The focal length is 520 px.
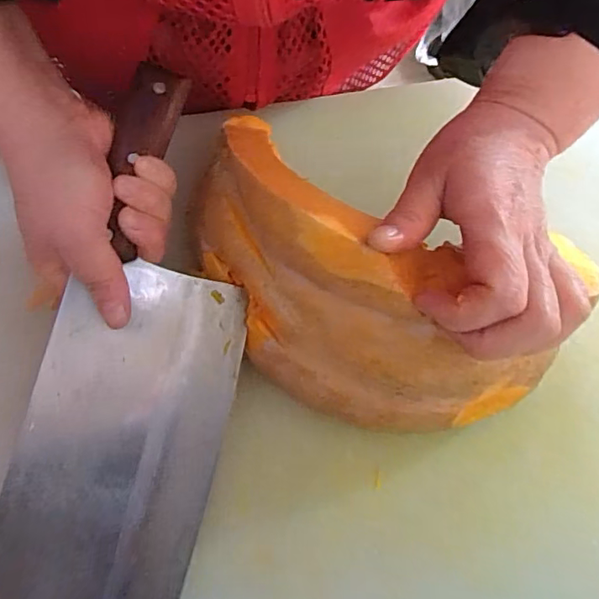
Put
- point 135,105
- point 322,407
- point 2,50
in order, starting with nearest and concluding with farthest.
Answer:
point 2,50, point 135,105, point 322,407

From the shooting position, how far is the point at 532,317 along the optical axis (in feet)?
0.77

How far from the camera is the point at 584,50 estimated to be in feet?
0.83

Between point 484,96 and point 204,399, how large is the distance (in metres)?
0.22

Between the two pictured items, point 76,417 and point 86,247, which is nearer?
point 86,247

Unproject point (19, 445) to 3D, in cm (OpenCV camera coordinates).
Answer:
(-14.2, 7.2, 26.0)

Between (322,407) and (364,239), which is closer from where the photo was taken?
(364,239)

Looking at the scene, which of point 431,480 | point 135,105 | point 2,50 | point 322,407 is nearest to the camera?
point 2,50

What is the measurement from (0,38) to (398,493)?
328mm

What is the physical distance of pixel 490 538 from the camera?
332mm

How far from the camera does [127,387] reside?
27.9 centimetres

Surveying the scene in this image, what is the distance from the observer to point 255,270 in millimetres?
286

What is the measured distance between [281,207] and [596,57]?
0.547 feet

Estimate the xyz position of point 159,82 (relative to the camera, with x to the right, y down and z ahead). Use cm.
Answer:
(-7.9, -12.1, 27.0)

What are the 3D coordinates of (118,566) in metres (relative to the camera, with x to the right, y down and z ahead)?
(-0.095, 0.134, 0.280)

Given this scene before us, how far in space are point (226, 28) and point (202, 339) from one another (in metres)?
0.20

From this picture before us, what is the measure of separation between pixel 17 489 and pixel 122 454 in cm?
5.2

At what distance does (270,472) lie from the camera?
1.048ft

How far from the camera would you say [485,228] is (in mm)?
238

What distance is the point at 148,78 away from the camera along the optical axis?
269 mm

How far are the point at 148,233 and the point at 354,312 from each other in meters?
0.11

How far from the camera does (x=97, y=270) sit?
9.94 inches

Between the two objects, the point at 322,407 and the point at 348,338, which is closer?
the point at 348,338
